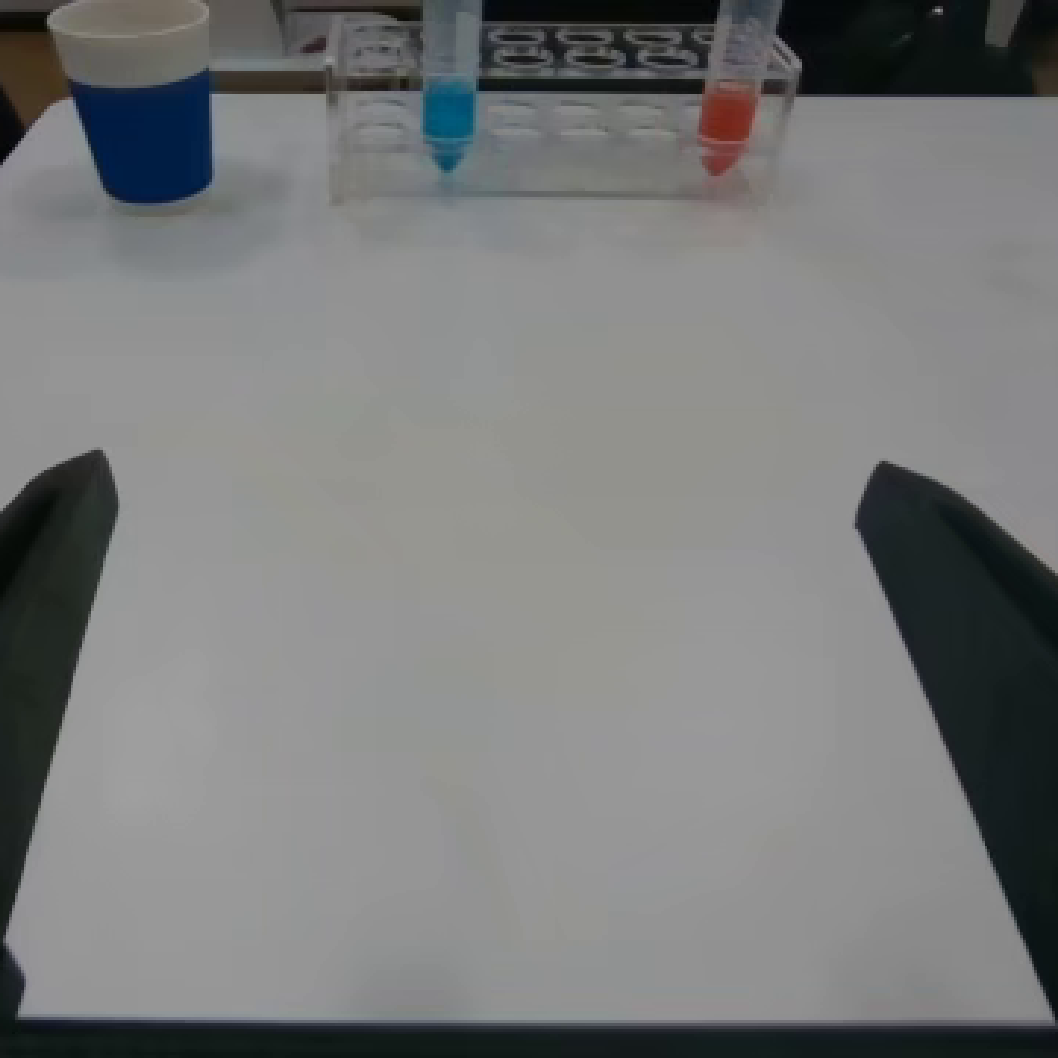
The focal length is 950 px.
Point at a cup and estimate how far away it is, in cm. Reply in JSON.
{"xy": [130, 42], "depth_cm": 43.1}
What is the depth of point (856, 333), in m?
0.415
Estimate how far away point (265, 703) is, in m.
0.272
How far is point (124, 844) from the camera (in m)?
0.240
